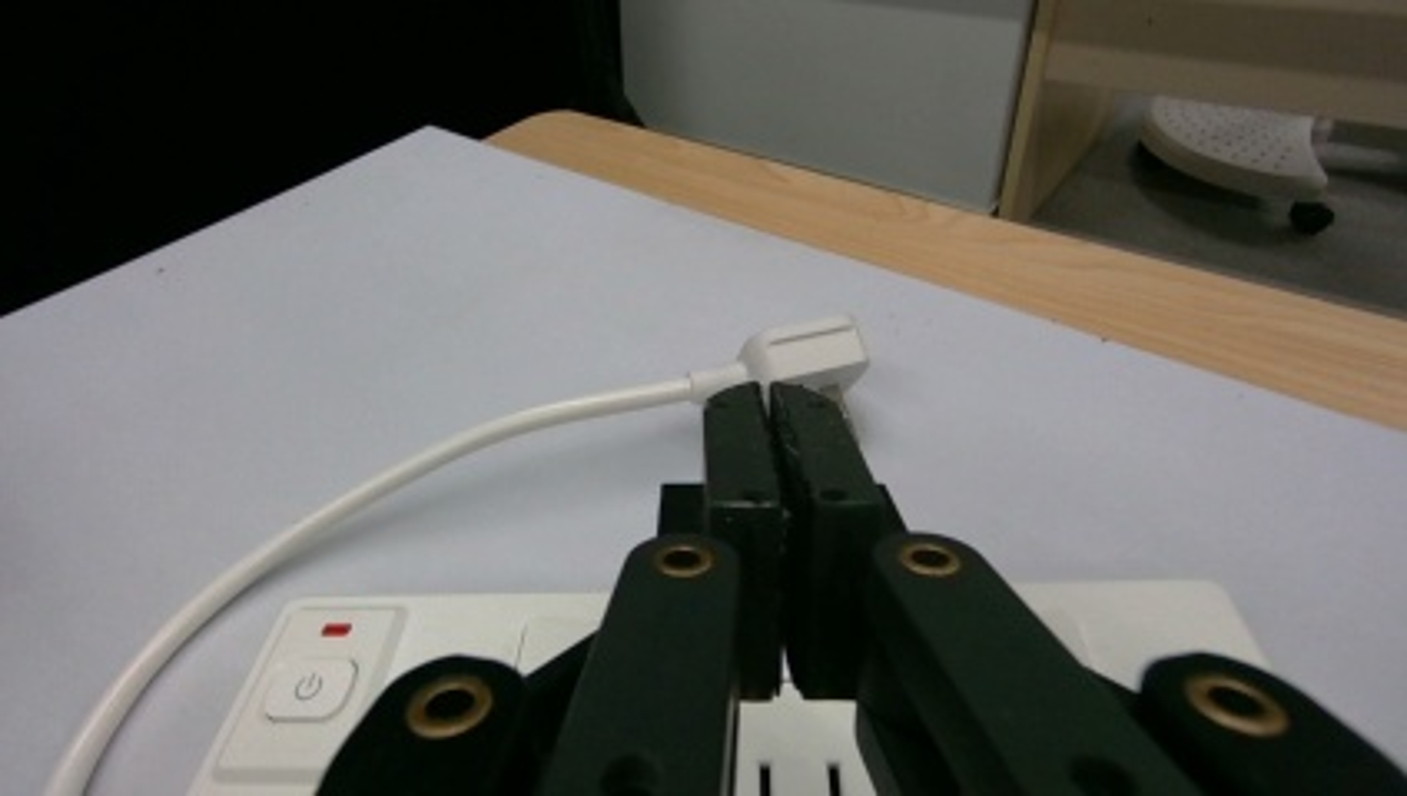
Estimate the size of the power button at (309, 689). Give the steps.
Actual span: about 1.8 cm
Opposite edges: (270, 689), (350, 689)
Span in pixels = 350 - 270 = 80 px
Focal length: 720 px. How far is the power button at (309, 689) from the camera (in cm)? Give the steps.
Depth = focal length * actual span / span in pixels = 720 * 1.8 / 80 = 16.2 cm
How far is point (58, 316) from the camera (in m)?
0.325
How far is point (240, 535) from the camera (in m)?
0.219
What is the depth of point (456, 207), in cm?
36.9
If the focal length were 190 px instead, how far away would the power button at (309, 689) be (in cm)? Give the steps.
Depth = focal length * actual span / span in pixels = 190 * 1.8 / 80 = 4.3 cm
